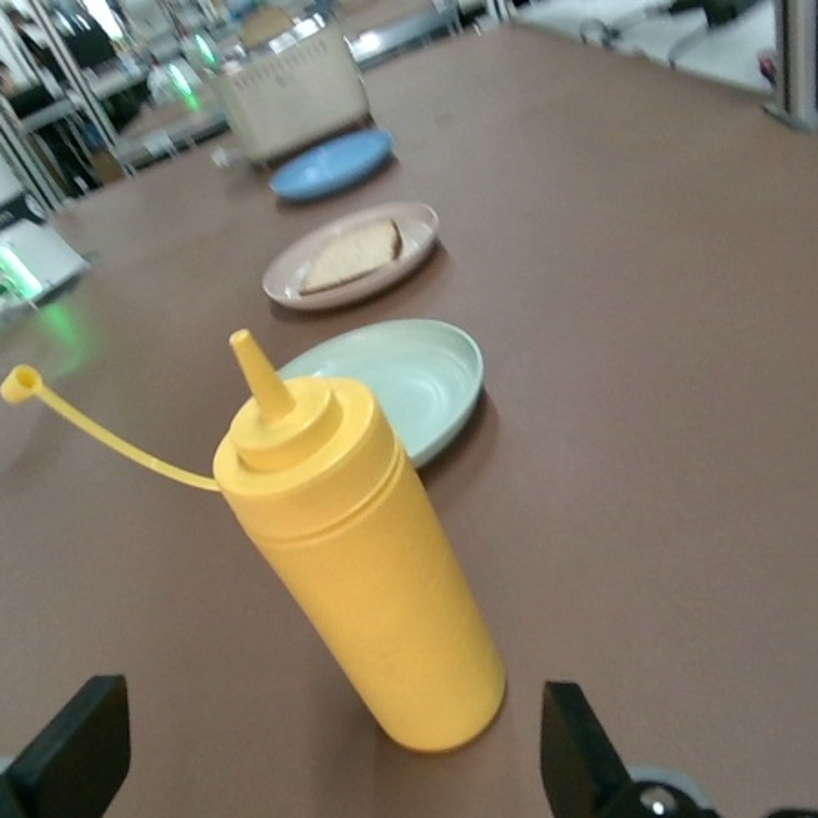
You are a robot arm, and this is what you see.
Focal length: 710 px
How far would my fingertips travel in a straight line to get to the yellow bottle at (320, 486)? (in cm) about 7.1 cm
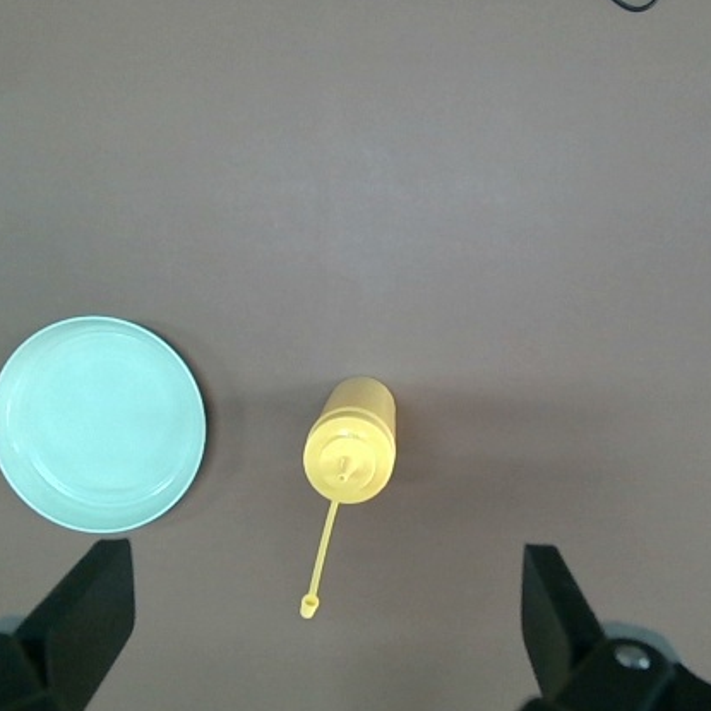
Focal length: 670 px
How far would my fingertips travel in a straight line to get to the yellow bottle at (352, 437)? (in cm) about 28.0 cm
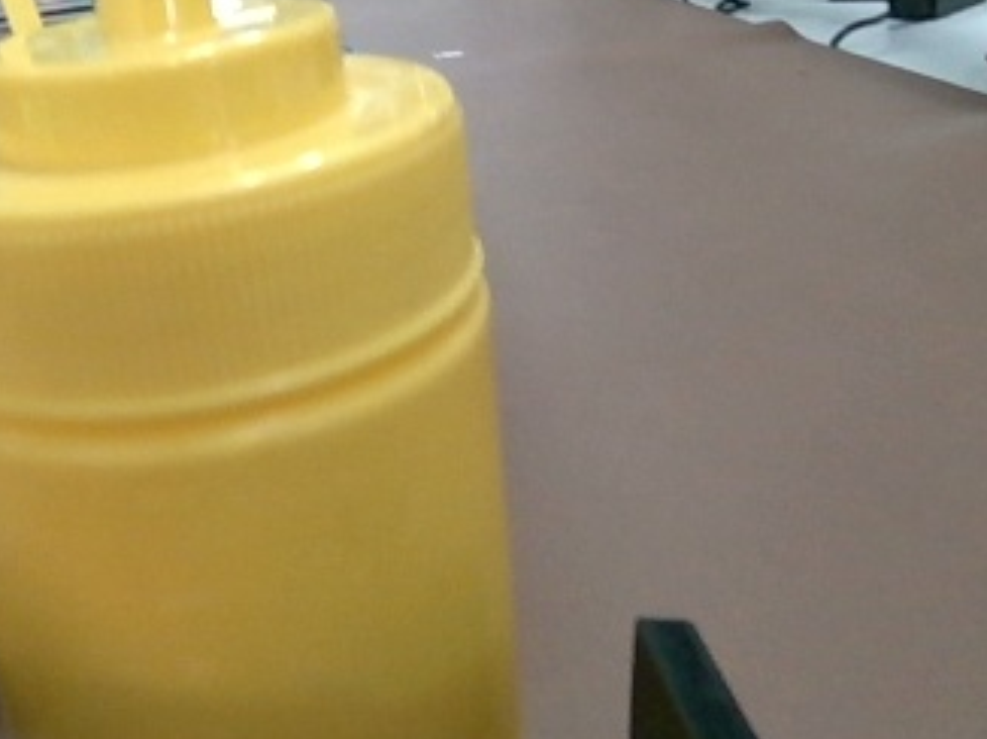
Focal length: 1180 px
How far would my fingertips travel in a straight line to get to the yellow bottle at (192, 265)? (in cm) about 8.5 cm
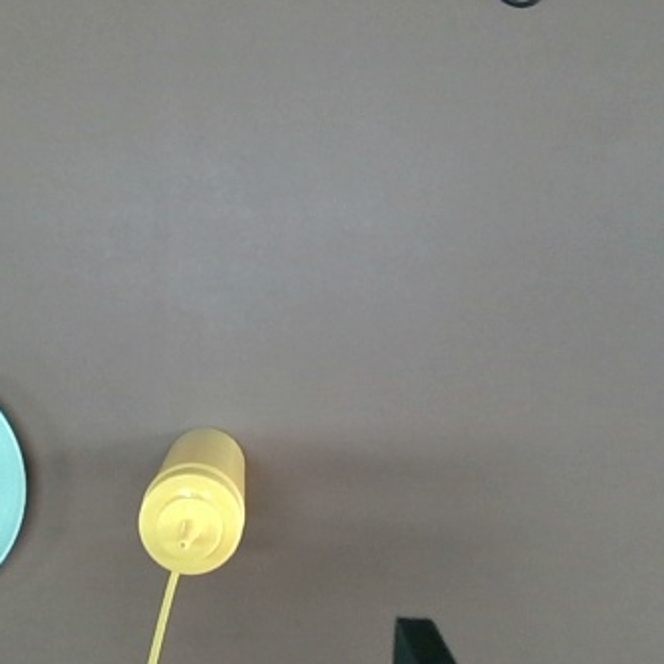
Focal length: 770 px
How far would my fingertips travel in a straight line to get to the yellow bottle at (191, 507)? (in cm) about 28.3 cm
